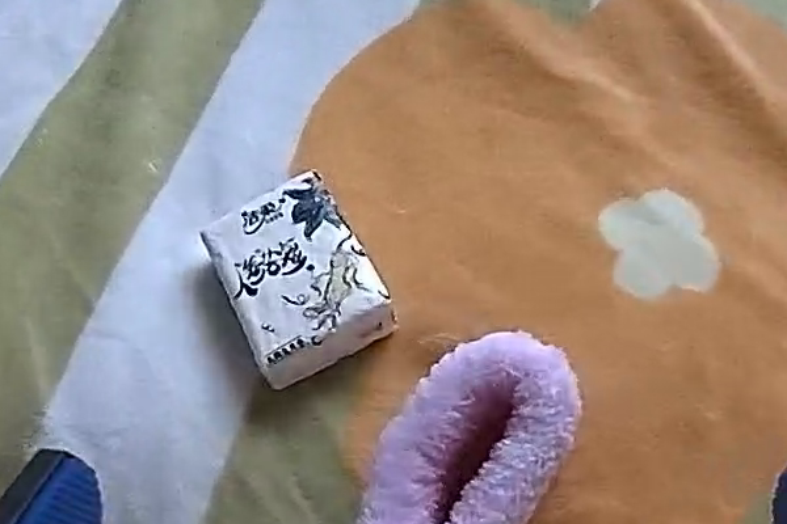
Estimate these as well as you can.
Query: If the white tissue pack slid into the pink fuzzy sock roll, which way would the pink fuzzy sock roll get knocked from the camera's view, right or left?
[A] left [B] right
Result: B
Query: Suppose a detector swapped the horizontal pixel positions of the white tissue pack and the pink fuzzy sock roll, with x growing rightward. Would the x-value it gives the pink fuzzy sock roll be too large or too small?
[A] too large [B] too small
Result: B
